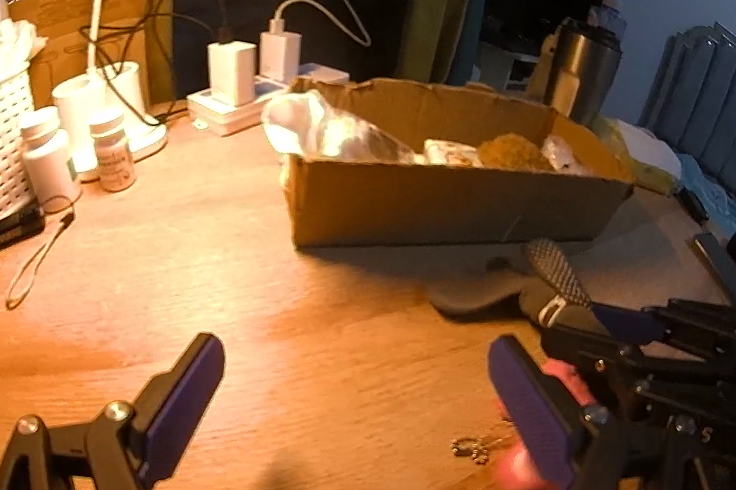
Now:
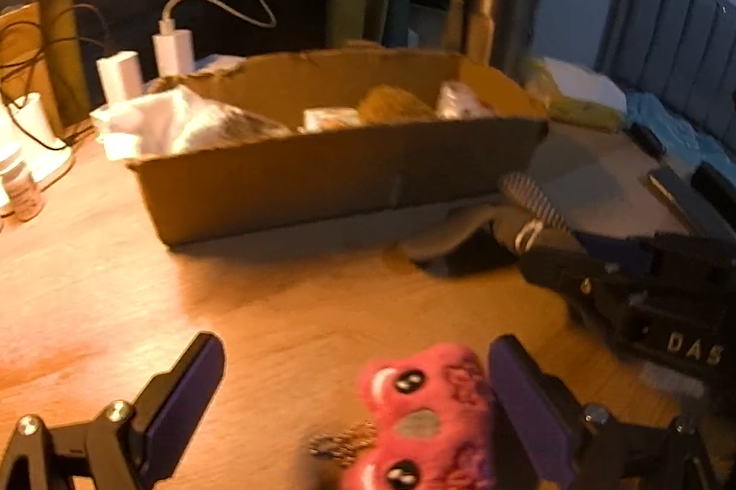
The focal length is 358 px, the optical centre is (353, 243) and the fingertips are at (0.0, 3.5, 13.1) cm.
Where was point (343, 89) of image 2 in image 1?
[459, 125]
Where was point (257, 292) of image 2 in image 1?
[395, 303]
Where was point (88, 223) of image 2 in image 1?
[196, 208]
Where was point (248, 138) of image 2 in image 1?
[391, 157]
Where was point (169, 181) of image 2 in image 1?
[324, 184]
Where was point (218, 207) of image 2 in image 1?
[355, 217]
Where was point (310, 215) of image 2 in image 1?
[438, 239]
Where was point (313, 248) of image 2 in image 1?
[440, 269]
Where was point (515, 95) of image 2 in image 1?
[606, 157]
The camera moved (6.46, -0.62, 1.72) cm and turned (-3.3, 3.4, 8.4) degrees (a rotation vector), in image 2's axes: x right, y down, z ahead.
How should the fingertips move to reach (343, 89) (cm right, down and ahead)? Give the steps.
In image 1: (459, 125)
Lens distortion: too large to triangulate
Estimated depth: about 27.5 cm
Right of the camera: about -0.8 cm
Down from the camera: about -12.7 cm
Offset = (right, down, depth) - fingertips = (-0.8, -12.7, 27.5) - (0.0, 3.5, 13.1) = (-0.8, -16.2, 14.4) cm
Between the fingers? no
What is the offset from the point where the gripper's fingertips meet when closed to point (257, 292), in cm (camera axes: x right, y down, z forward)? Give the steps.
In image 1: (395, 303)
Lens distortion: small
With the camera's turn undone = (395, 303) rotated by (3.3, -3.4, -8.4) degrees = (380, 277)
Shift in x = 380 - 257 = 123 px
Pixels from centre = 380 - 353 = 27 px
Depth = (focal length * move right - pixels from centre * move ahead) / shift = (358 * 6.46 - 27 * 1.72) / 123 = (2312.68 - 46.44) / 123 = 2266.24 / 123 = 18.4 cm
Right of the camera: about -5.1 cm
Down from the camera: about 2.6 cm
Offset = (right, down, depth) - fingertips = (-5.1, 2.6, 18.4) - (0.0, 3.5, 13.1) = (-5.1, -0.9, 5.3) cm
Between the fingers? no
